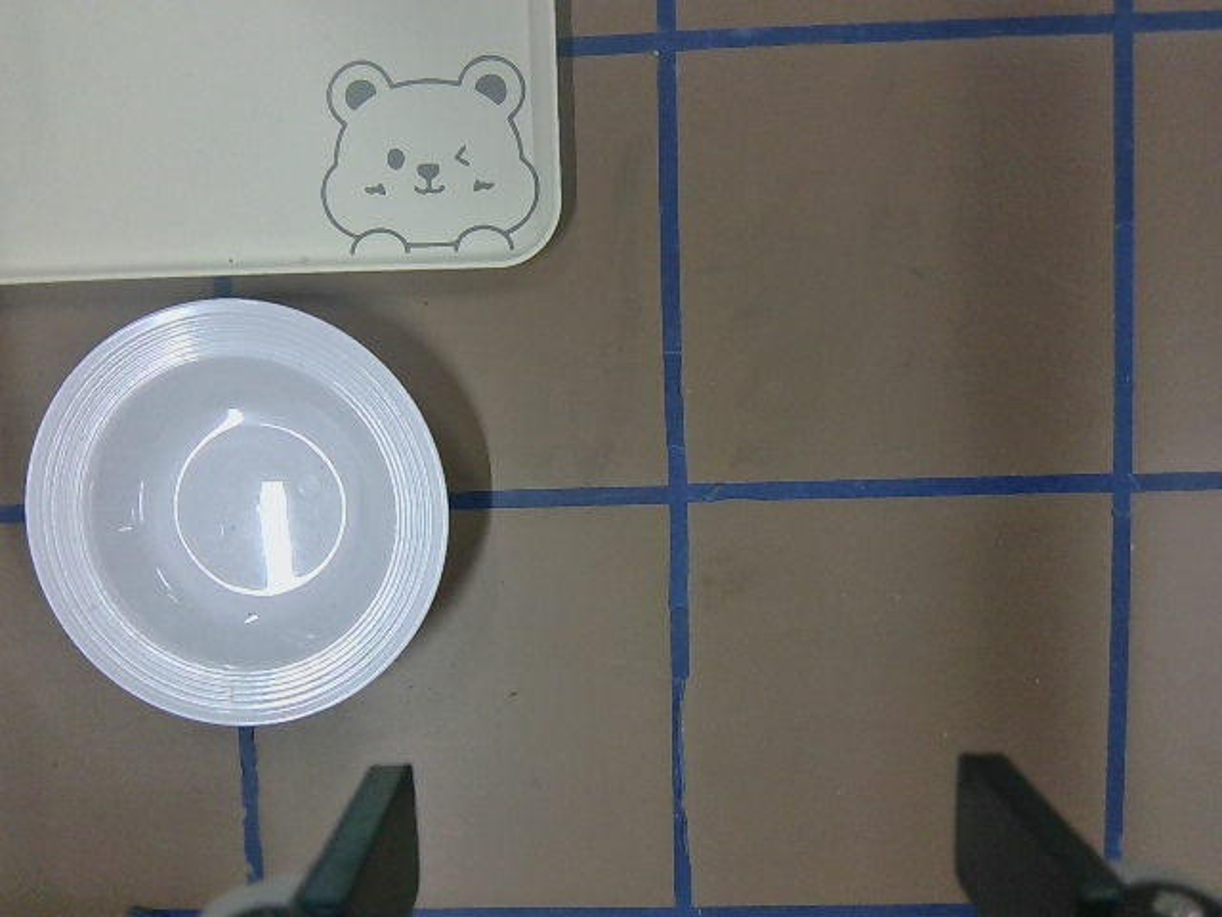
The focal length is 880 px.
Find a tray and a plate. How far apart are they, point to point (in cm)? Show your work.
Tray: at (210, 138), depth ≈ 47.0 cm
Plate: at (239, 524), depth ≈ 48.4 cm
Offset across the image ≈ 20.7 cm
Depth offset = 48.4 − 47.0 = 1.4 cm
Straight-line distance = √(offset across the image² + depth offset²) = √(20.7² + 1.4²) = 20.7 cm
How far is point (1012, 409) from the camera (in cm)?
47.1
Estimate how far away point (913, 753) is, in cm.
48.7
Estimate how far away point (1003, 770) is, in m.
0.139
